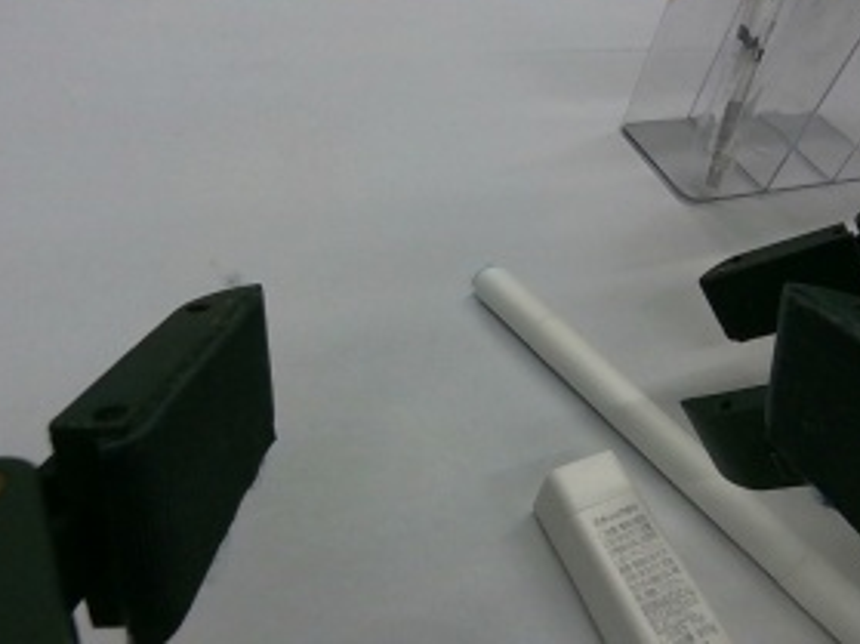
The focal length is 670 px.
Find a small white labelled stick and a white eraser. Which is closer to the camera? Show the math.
Small white labelled stick: at (833, 602), depth ≈ 16.1 cm
White eraser: at (639, 590), depth ≈ 14.0 cm
Depths: 14.0 < 16.1
Answer: white eraser
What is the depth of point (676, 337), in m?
0.223
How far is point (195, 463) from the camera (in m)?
0.073
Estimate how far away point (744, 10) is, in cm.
23.3
